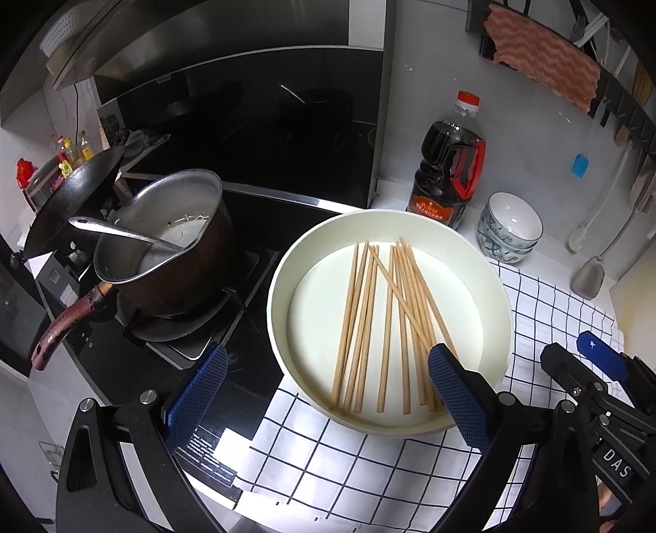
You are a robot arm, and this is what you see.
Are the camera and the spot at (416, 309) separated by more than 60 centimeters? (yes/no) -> no
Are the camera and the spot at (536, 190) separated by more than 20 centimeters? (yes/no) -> yes
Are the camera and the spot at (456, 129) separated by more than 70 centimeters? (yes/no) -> no
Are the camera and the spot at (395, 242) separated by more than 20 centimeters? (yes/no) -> yes
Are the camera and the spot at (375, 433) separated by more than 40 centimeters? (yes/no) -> no
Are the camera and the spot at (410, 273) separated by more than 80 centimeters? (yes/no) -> no
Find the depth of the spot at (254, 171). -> Close to 47.0 centimeters.
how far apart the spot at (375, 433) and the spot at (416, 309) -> About 17.4 centimeters.
